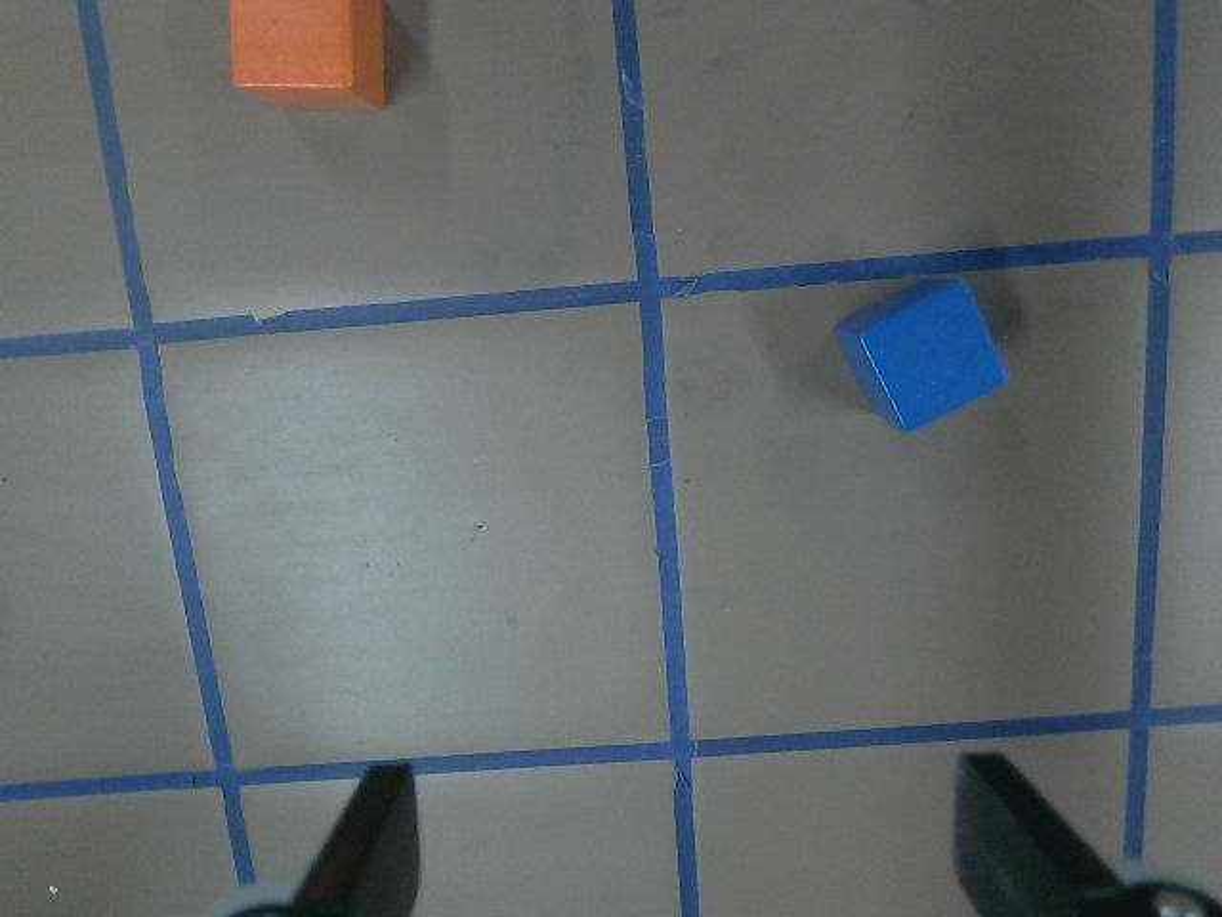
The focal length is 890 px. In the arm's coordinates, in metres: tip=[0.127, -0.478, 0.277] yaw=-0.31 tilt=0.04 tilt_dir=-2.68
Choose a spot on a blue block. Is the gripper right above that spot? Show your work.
Blue block: pixel (923, 354)
Spot straight below the gripper: (658, 496)
Error right in the image ≈ 0.111 m
Error up in the image ≈ 0.067 m
Image right, in the arm's axes = (cos(yaw), sin(yaw)) = (cos(-0.31), sin(-0.31)) = (0.952, -0.305)
Image up, in the arm's axes = (-sin(yaw), cos(yaw)) = (0.305, 0.952)
Move = error right × image right + error up × image up = 0.111 × (0.952, -0.305) + 0.067 × (0.305, 0.952) = (0.126, 0.030) m
Target = tip + move = (0.127, -0.478) + (0.126, 0.030) = (0.253, -0.448) m
Length of the move = √(0.126² + 0.030²) = 0.130 m
Lined up (within 0.02 m)? 0.130 ≥ 0.02, so no
